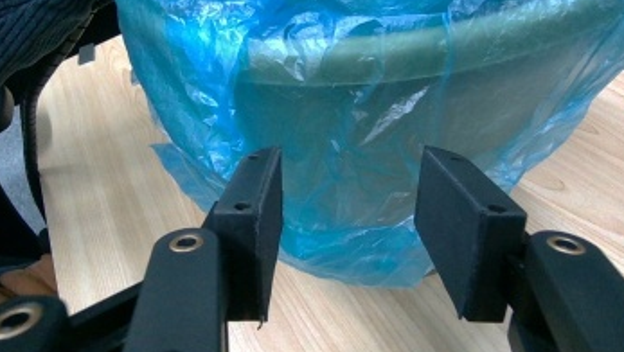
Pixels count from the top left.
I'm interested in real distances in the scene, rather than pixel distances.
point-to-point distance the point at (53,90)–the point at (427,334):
51 cm
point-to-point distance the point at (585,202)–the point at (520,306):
25 cm
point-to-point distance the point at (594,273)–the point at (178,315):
6 cm
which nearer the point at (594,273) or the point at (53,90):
The point at (594,273)
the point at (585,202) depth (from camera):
27 cm
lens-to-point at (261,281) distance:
8 cm
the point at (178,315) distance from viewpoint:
5 cm
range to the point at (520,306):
7 cm
